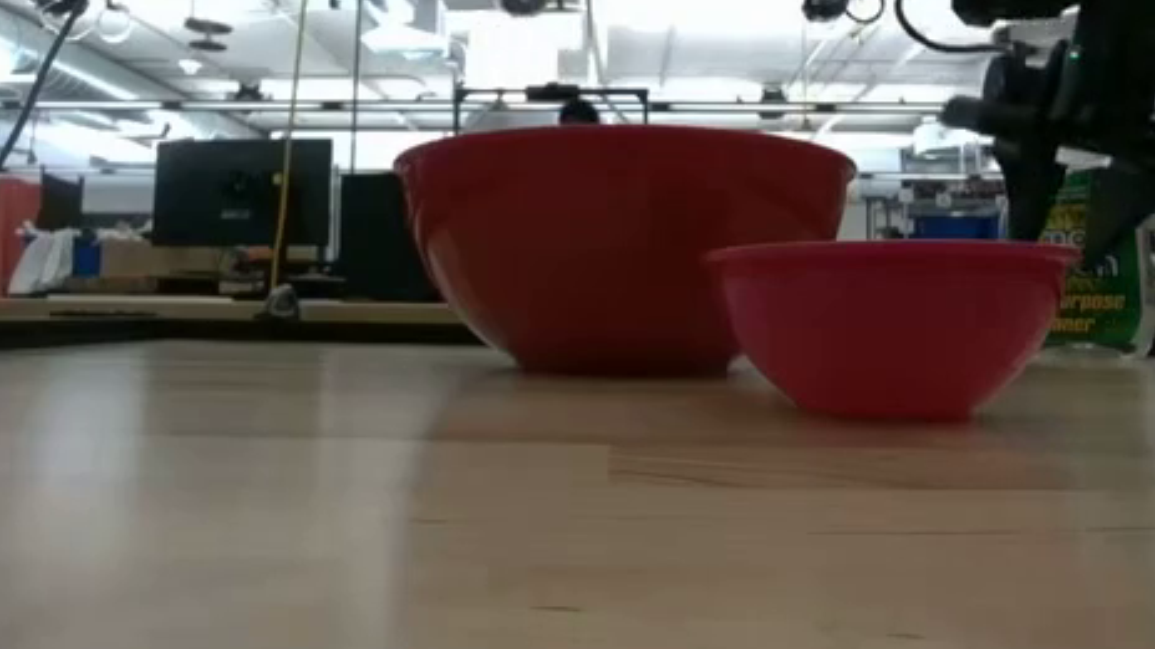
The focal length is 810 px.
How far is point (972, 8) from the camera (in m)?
0.55
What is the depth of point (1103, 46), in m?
0.49
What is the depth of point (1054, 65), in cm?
53.1
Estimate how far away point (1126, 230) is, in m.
0.52
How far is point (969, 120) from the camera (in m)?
0.49
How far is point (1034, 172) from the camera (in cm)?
49.4
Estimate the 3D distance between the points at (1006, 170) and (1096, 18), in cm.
10.4
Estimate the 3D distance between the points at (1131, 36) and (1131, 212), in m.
0.11
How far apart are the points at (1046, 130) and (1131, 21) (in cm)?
7.8
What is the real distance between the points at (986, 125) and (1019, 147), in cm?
2.5
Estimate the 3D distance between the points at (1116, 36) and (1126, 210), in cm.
11.2
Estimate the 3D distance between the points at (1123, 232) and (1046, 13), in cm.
15.0
